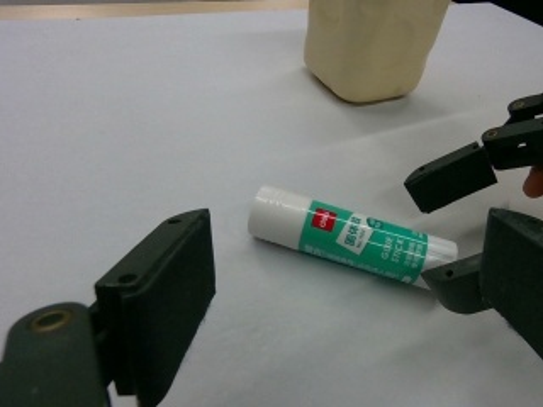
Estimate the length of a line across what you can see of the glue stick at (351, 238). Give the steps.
Actual size ≈ 2.4 cm
Edges: (344, 263), (359, 214)
Size in pixels = √((359 - 344)² + (263 - 214)²) = 51 px
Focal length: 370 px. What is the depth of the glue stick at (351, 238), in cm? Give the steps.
Distance = focal length × actual size / size in pixels = 370 × 2.4 / 51 = 17.4 cm
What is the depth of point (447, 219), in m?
0.220
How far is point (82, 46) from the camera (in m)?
0.297
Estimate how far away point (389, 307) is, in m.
0.171
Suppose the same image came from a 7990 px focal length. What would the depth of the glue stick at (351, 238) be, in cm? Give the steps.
Distance = focal length × actual size / size in pixels = 7990 × 2.4 / 51 = 376.0 cm
